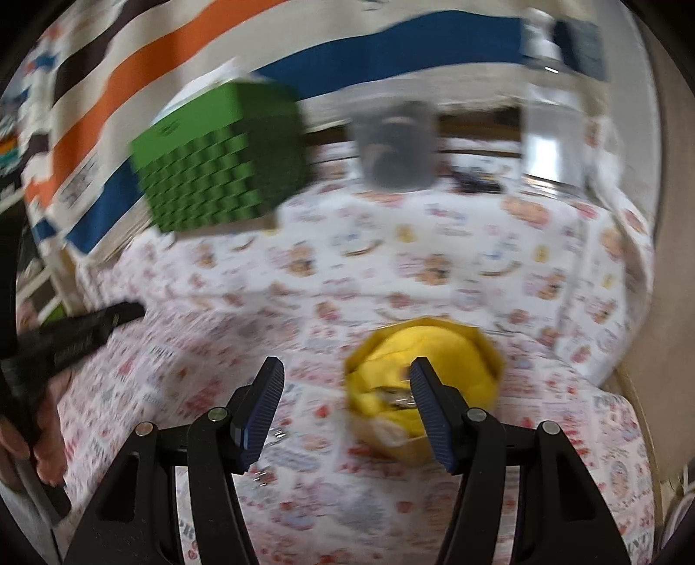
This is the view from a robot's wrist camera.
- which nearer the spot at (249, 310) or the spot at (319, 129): The spot at (319, 129).
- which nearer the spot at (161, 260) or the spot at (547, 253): The spot at (547, 253).
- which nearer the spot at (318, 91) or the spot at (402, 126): The spot at (402, 126).
